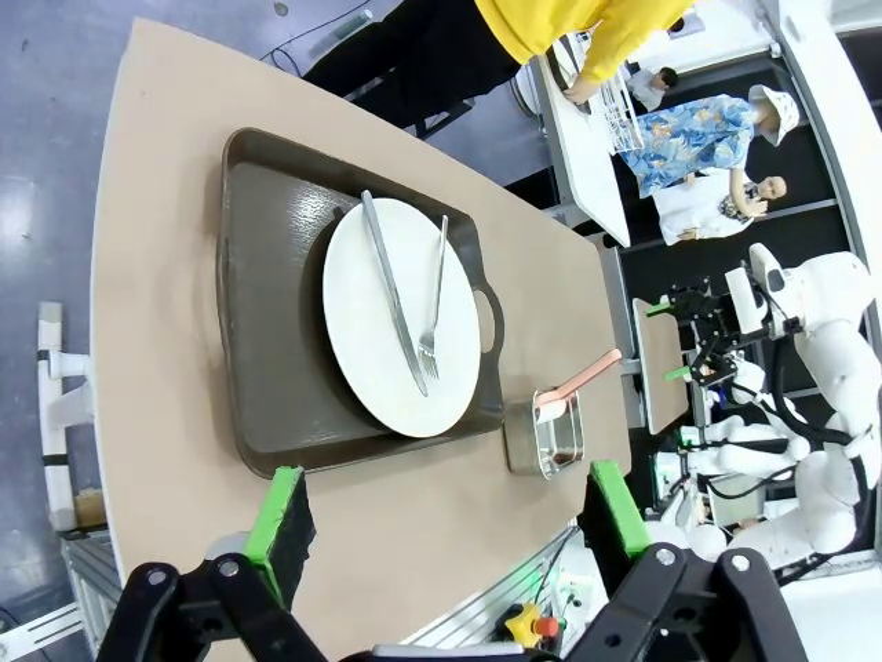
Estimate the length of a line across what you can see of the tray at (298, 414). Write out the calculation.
Real size ≈ 28.1 cm
Edge pixels: (340, 162), (379, 456)
Size in the image = √((379 - 340)² + (456 - 162)²) = 297 px
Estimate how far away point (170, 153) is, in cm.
33.8
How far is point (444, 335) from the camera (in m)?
0.582
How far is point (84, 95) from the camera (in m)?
0.988
